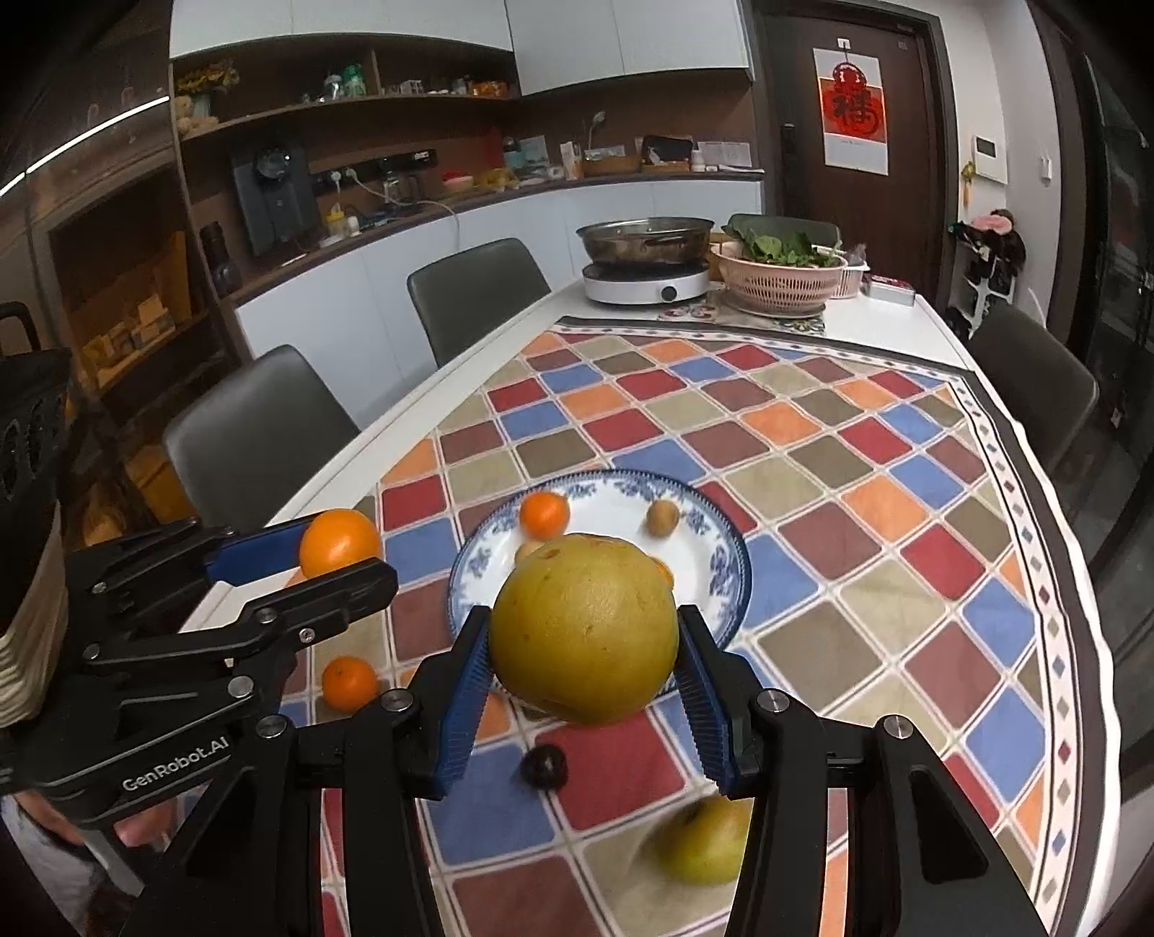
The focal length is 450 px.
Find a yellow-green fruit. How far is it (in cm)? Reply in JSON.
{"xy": [583, 625], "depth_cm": 9.4}
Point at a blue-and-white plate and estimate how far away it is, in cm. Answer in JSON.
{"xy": [707, 558], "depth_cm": 30.9}
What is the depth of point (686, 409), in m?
0.477
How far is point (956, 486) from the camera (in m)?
0.325
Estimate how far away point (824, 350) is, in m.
0.560
